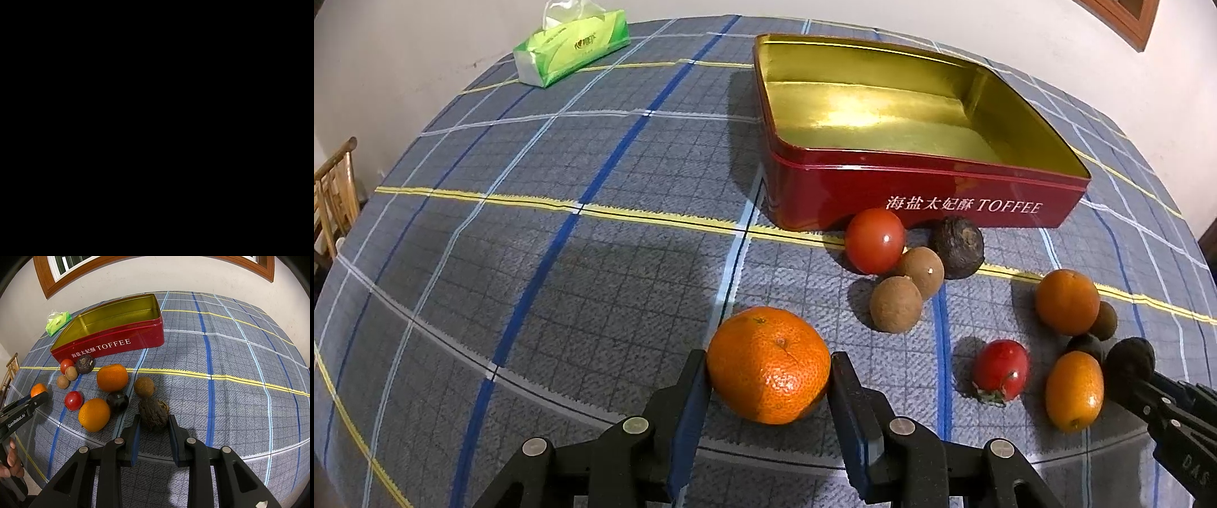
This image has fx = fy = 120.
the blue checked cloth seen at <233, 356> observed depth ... 16.7 cm
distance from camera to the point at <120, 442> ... 7.5 cm
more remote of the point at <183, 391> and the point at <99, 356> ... the point at <99, 356>
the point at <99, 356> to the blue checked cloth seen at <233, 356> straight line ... 23.4 cm
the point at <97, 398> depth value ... 12.6 cm
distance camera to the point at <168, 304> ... 30.2 cm
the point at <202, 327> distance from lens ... 21.6 cm
